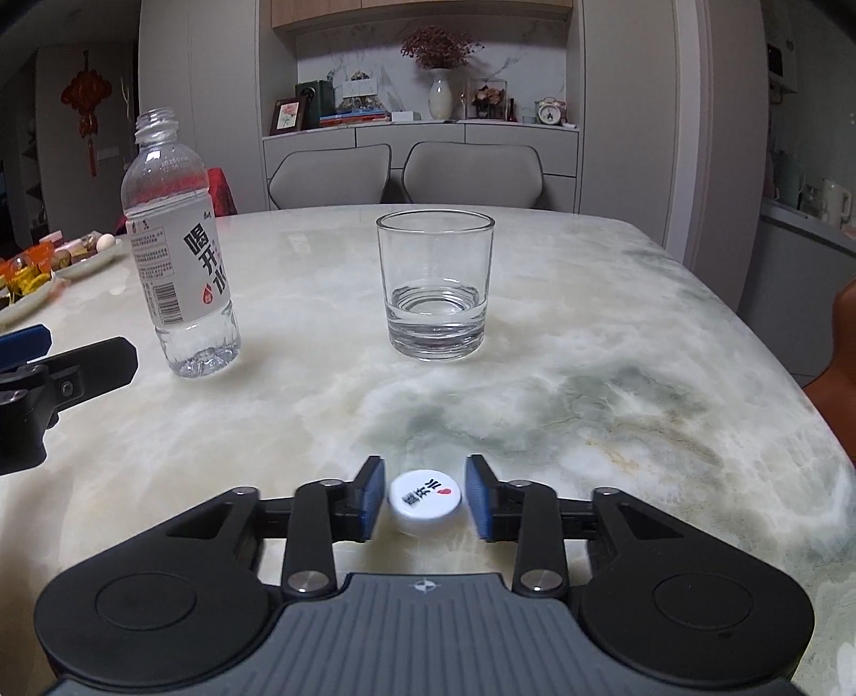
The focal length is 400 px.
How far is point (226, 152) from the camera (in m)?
1.367
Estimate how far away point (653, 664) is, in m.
0.035
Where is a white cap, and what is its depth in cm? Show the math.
Position in the image: (424, 501)
Endpoints: (392, 511), (458, 484)
Apparent size = √((458 − 392)² + (511 − 484)²) = 71 px
Physical size ≈ 2.5 cm
Distance from the camera = focal length × physical size ÷ apparent size = 400 × 2.5 ÷ 71 = 14.1 cm
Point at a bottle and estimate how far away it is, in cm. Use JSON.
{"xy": [177, 252], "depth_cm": 19.4}
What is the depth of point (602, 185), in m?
1.258
